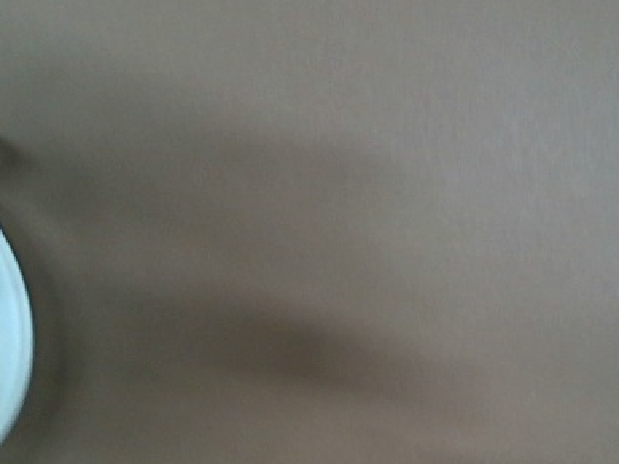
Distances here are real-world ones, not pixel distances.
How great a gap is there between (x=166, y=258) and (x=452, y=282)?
0.109 m

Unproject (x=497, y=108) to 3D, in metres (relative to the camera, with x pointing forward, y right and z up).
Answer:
(0.223, 0.069, 0.046)

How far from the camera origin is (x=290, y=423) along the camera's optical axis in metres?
0.245

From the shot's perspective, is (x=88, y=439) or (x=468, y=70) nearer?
(x=468, y=70)

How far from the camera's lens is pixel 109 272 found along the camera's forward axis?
24.0cm

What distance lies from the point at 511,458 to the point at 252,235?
0.456 ft

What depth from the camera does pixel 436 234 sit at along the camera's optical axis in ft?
0.758

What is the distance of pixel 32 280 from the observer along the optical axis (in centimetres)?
24.2

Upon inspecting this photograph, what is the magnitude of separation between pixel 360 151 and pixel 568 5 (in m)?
0.092

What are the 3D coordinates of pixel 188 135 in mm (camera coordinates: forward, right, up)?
(231, -43, 35)

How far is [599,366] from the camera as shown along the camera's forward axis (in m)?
0.235

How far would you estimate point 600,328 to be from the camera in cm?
23.3

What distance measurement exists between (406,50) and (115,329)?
0.151 m

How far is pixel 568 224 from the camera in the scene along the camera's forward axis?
227 millimetres

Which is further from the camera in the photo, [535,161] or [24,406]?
[24,406]

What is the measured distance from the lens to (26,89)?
23.2 centimetres

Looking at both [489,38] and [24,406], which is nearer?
[489,38]

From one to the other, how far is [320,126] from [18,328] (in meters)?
0.131

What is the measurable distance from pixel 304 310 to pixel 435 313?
1.99 inches

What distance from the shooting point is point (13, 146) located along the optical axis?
23.5cm

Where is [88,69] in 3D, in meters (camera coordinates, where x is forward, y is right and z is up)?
(0.229, -0.077, 0.057)
